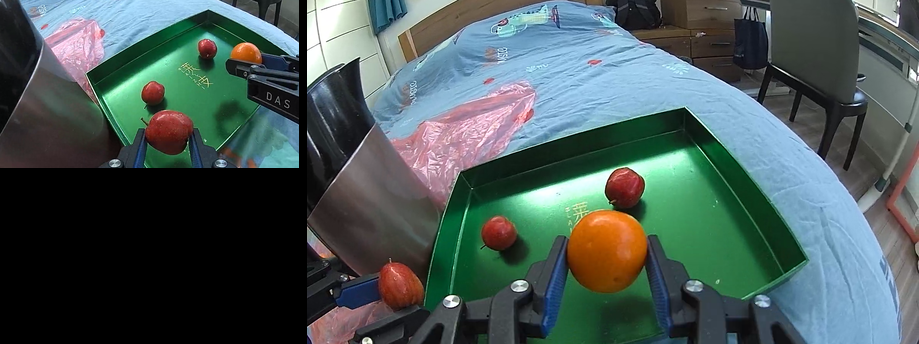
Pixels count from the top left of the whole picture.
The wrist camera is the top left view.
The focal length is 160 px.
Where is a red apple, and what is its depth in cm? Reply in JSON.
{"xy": [169, 135], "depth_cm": 10.1}
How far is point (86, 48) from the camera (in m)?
0.29
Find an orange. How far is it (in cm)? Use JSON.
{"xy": [246, 53], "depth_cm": 15.7}
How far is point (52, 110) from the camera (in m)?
0.09
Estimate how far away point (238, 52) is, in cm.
16.3
